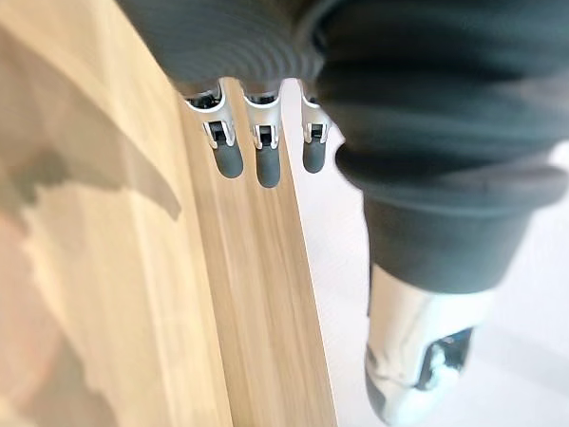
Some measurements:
* **the spot at pixel [69, 135] distance from lens:** 8.7 centimeters
* **the spot at pixel [128, 354] distance from lens:** 8.8 centimeters
* **the spot at pixel [38, 283] distance from lens:** 6.6 centimeters
* **the spot at pixel [302, 63] distance from lens:** 6.3 centimeters
* **the spot at pixel [25, 285] distance from lens:** 6.2 centimeters
* **the spot at pixel [185, 267] distance from lens:** 12.3 centimeters
* **the spot at pixel [444, 320] camera depth:** 6.3 centimeters
* **direct distance the spot at pixel [302, 63]–the spot at pixel [38, 283]:** 7.8 centimeters
